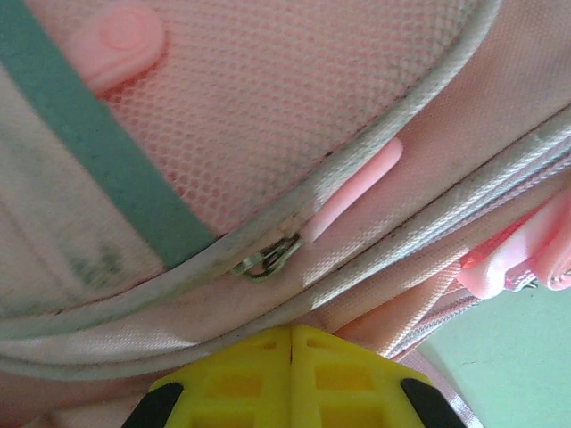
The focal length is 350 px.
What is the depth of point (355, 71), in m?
0.074
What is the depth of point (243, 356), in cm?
7.3
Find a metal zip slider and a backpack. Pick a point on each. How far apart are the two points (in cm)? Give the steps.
Metal zip slider: at (266, 262), depth ≈ 7.8 cm
Backpack: at (227, 169), depth ≈ 7.6 cm
Difference across the image ≈ 2.2 cm
Depth difference = 7.8 − 7.6 = 0.2 cm
Straight-line distance = √(difference across the image² + depth difference²) = √(2.2² + 0.2²) = 2.2 cm
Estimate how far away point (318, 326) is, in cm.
9.4
